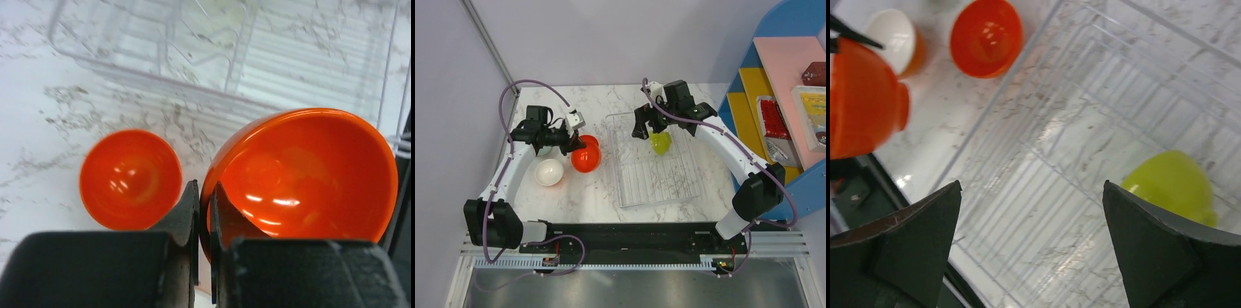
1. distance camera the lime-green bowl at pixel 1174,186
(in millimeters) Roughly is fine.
Approx. 222 mm.
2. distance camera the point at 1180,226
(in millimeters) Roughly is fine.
Approx. 83 mm.
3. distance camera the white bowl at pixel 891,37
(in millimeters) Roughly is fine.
Approx. 436 mm.
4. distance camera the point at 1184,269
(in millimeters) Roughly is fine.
Approx. 69 mm.
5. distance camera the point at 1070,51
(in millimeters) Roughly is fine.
Approx. 365 mm.
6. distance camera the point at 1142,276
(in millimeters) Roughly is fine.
Approx. 96 mm.
